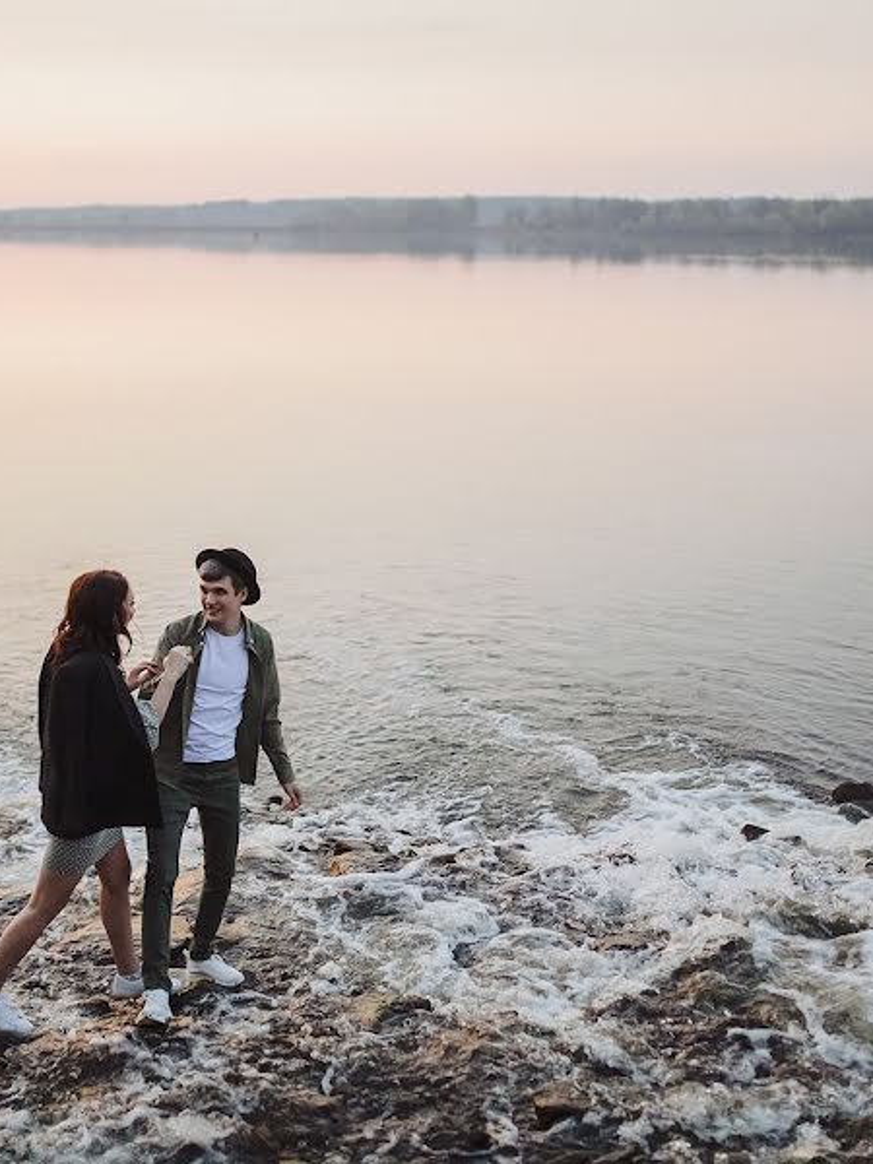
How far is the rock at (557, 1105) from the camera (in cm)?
682.8
